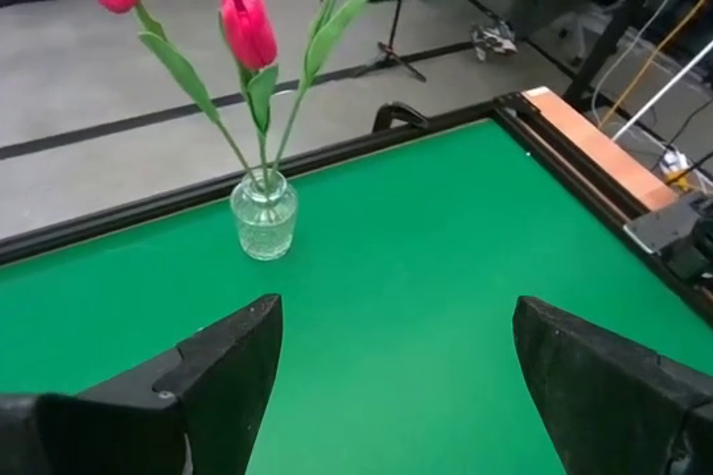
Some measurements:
Q: distance left right from fingers to the far-centre vase?
a: 0.095 meters to the right
b: 0.095 meters to the left
A: b
Q: Aligning with the green leaf at [176, 63]. Lateral correction? Vertical correction?
a: 0.135 meters to the right, 0.072 meters up
b: 0.135 meters to the left, 0.072 meters down
c: 0.135 meters to the left, 0.072 meters up
d: 0.135 meters to the right, 0.072 meters down
A: c
Q: The far-centre vase — how far ahead of the fingertips along the approach axis?
a: 0.207 meters
b: 0.331 meters
A: b
